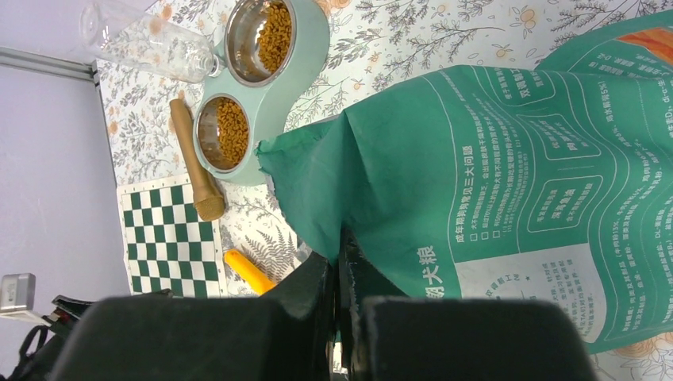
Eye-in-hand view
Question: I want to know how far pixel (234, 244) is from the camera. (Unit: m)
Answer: ~0.603 meters

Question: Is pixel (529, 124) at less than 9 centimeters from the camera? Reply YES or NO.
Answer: NO

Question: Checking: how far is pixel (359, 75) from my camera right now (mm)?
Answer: ~461 millimeters

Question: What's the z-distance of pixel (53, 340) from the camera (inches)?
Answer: ~15.4 inches

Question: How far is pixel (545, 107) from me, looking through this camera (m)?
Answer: ~0.193 meters

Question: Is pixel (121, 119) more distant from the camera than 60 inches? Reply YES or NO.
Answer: NO

